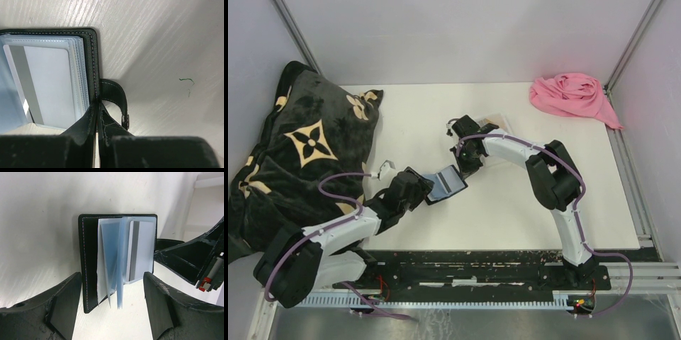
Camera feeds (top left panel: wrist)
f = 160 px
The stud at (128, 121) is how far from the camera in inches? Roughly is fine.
That's 6 in.
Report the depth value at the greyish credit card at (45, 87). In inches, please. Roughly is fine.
Looks like 5 in.
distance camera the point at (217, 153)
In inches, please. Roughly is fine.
6 in, roughly.
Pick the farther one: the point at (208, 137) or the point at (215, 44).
That would be the point at (208, 137).
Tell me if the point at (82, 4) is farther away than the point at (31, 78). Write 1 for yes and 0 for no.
0
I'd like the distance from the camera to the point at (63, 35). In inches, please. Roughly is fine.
Maybe 5 in.
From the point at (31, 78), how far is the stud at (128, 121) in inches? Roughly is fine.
Straight line: 4 in.
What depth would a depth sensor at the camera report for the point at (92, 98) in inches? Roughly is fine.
Roughly 6 in.
